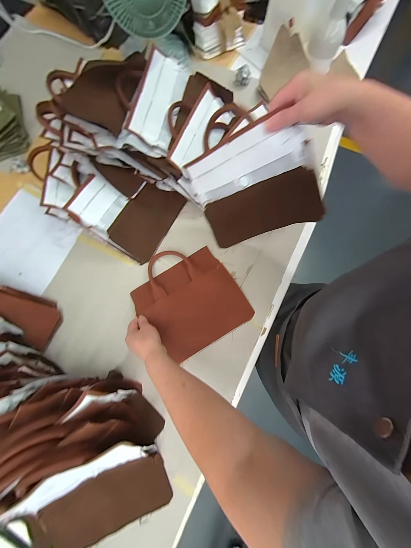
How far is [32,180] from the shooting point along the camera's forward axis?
21.92 inches

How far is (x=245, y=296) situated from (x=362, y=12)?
3.437 ft

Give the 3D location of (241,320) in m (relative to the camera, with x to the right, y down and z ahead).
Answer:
(0.087, 0.115, 0.458)

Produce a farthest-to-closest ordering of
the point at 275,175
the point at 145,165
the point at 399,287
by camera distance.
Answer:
the point at 145,165
the point at 275,175
the point at 399,287

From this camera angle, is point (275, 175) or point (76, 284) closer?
point (275, 175)

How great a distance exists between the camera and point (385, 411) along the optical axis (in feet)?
0.449

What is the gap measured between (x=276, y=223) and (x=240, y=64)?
2.038 ft

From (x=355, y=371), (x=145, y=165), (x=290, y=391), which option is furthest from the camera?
(x=145, y=165)

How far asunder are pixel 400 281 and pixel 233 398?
0.386m

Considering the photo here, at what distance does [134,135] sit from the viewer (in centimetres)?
41.1

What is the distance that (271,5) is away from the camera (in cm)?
56.2

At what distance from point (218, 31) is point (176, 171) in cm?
56.0

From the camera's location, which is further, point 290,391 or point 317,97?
point 317,97

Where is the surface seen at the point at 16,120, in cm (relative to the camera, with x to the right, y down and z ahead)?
(-53.9, -43.9, 53.3)

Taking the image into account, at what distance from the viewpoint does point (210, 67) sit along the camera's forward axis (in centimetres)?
59.3

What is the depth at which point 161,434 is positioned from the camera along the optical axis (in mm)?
420

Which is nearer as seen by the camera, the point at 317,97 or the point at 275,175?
the point at 317,97

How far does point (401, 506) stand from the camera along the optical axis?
0.111 m

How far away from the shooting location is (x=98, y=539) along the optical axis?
378 millimetres

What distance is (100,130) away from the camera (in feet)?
1.275

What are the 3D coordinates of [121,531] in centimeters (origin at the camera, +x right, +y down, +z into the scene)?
(-17.1, 52.7, 38.2)

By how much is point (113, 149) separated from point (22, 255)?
38.5cm

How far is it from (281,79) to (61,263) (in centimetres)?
90.6
